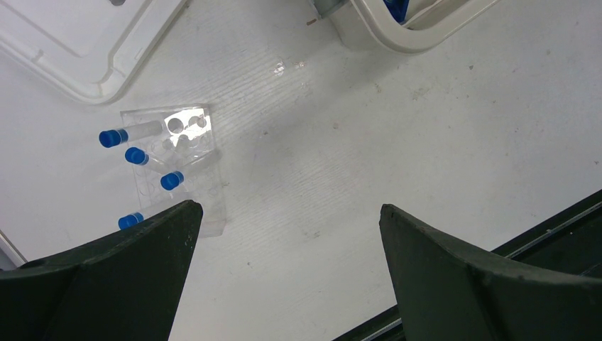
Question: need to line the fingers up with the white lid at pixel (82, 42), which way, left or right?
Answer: left

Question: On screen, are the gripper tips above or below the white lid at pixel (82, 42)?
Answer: below

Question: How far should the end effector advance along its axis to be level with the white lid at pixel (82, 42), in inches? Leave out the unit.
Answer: 7.9

